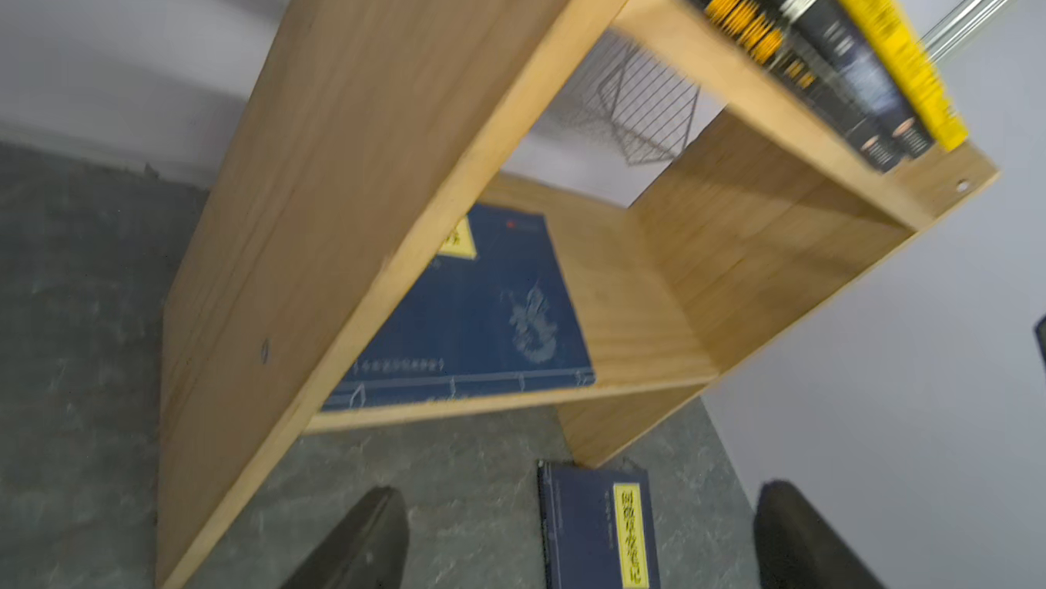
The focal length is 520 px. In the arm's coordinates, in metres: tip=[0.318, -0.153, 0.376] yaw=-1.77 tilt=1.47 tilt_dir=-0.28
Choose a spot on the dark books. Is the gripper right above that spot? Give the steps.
Dark books: pixel (799, 22)
Where the gripper would land: below the image
Error right in the image ≈ 0.028 m
Error up in the image ≈ 0.121 m
Image right, in the arm's axes = (cos(yaw), sin(yaw)) = (cos(-1.77), sin(-1.77)) = (-0.198, -0.980)
Image up, in the arm's axes = (-sin(yaw), cos(yaw)) = (0.980, -0.198)
Move = error right × image right + error up × image up = 0.028 × (-0.198, -0.980) + 0.121 × (0.980, -0.198) = (0.113, -0.051) m
Goal = tip + move = (0.318, -0.153) + (0.113, -0.051) = (0.431, -0.204) m
Length of the move = √(0.113² + (-0.051)²) = 0.124 m
Lined up (within 0.02 m)? 0.124 ≥ 0.02, so no
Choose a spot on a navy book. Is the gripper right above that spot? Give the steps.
Navy book: pixel (487, 318)
Where the gripper would land: below the image
Error right in the image ≈ 0.043 m
Error up in the image ≈ 0.186 m
Image right, in the arm's axes = (cos(yaw), sin(yaw)) = (cos(-1.77), sin(-1.77)) = (-0.198, -0.980)
Image up, in the arm's axes = (-sin(yaw), cos(yaw)) = (0.980, -0.198)
Move = error right × image right + error up × image up = 0.043 × (-0.198, -0.980) + 0.186 × (0.980, -0.198) = (0.174, -0.079) m
Goal = tip + move = (0.318, -0.153) + (0.174, -0.079) = (0.492, -0.232) m
Length of the move = √(0.174² + (-0.079)²) = 0.191 m
Lined up (within 0.02 m)? 0.191 ≥ 0.02, so no
